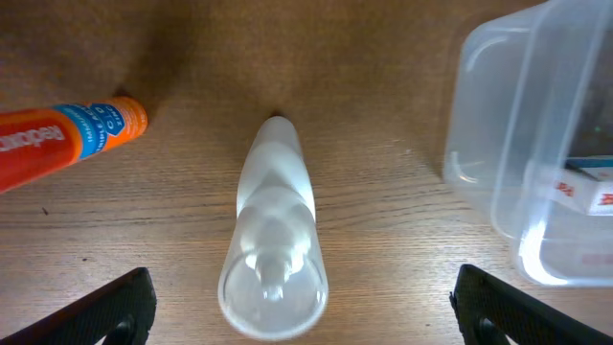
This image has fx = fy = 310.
Prompt: If a hook dragged the container at pixel x=534, y=70 horizontally until it lined up with the picture's centre, would it move right or left?
Response: left

Prompt: Taking max over x of the image's centre point and the container at pixel x=534, y=70, which would be picked, the object or the centre?
Response: the object

